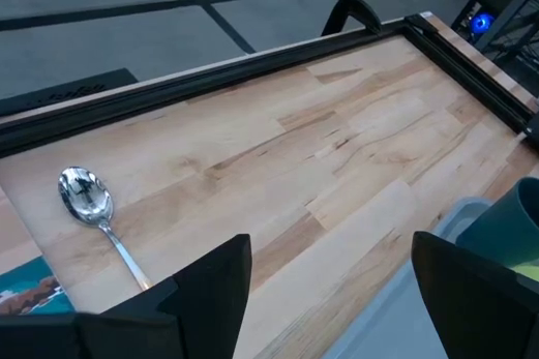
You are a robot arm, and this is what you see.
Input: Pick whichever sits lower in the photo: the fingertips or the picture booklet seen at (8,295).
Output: the picture booklet seen at (8,295)
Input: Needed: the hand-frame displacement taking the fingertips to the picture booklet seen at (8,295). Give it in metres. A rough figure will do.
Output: left: 0.22 m, then down: 0.10 m, then forward: 0.10 m
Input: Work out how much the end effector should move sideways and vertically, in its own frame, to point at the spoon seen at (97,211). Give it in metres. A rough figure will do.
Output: left: 0.18 m, then down: 0.06 m
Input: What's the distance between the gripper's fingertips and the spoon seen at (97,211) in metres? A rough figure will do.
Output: approximately 0.25 m
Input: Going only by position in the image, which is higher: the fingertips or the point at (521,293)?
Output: the fingertips
